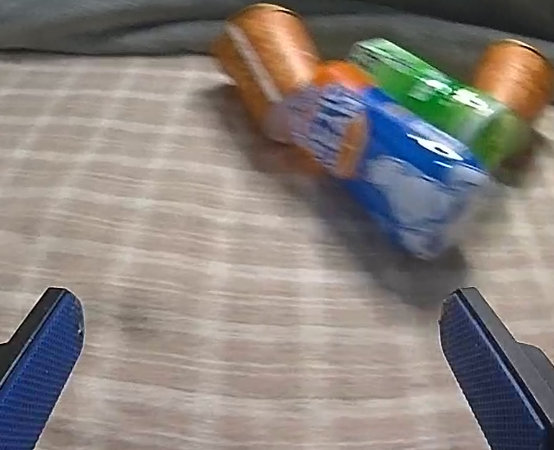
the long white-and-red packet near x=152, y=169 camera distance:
Not found.
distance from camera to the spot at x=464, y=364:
10 cm.
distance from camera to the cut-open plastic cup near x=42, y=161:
No cut-open plastic cup in this image.
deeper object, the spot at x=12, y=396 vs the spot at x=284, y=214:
The spot at x=284, y=214.
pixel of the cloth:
x=149, y=267
